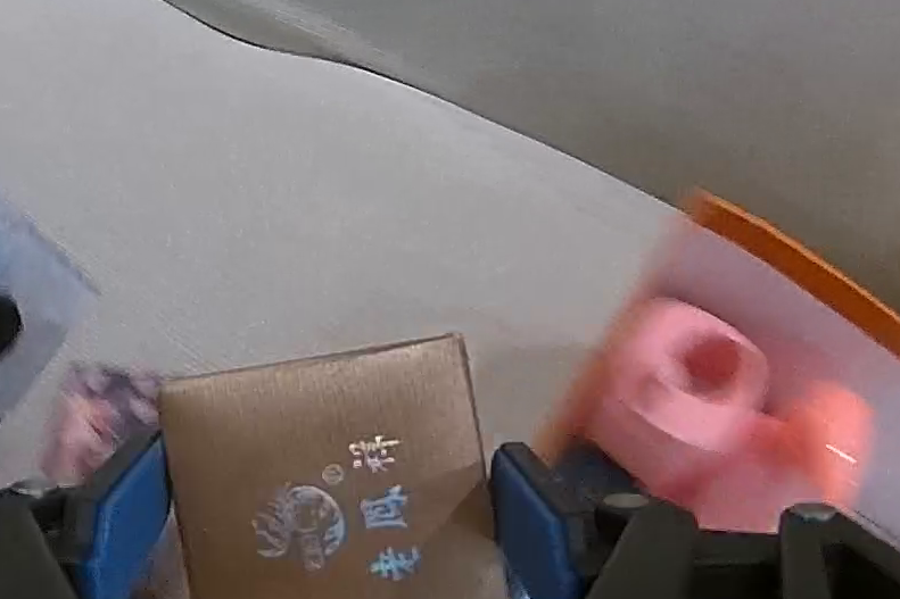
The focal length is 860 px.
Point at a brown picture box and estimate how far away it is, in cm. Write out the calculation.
Pixel: (325, 484)
Opposite edges: (181, 535), (486, 481)
Size in pixels = sqrt((486 - 181)**2 + (535 - 481)**2) = 310 px
True size ~ 4.7 cm
Depth = focal length * true size / size in pixels = 860 * 4.7 / 310 = 13.0 cm
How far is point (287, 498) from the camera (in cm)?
12.4
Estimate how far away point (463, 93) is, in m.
0.413
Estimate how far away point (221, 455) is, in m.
0.125
